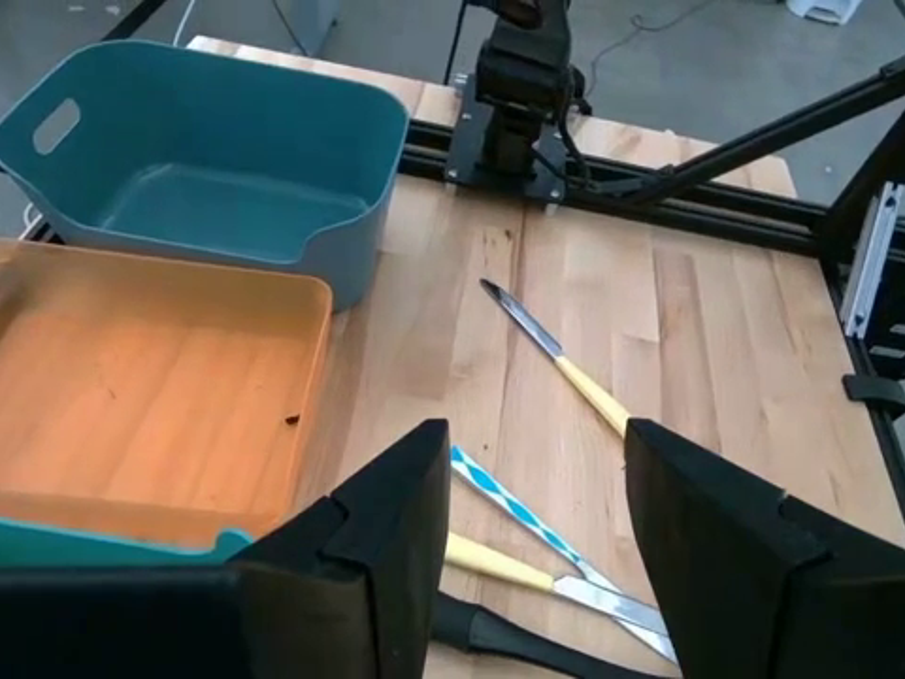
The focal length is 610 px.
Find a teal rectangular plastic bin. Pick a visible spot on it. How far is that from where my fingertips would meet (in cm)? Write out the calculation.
Where the fingertips would meet: pixel (540, 451), depth ~ 11.0 cm
Teal rectangular plastic bin: pixel (221, 163), depth ~ 58.4 cm
Ahead = object depth - fingertip depth = 58.4 - 11.0 = 47.4 cm
Right of the fingertips ~ -26.2 cm
Down from the fingertips ~ -19.4 cm
Distance = sqrt(ahead**2 + right**2 + down**2) = sqrt(47.4**2 + (-26.2)**2 + (-19.4)**2) = 57.5 cm
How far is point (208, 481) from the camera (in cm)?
41.4
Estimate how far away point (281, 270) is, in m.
0.45
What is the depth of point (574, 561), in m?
0.42
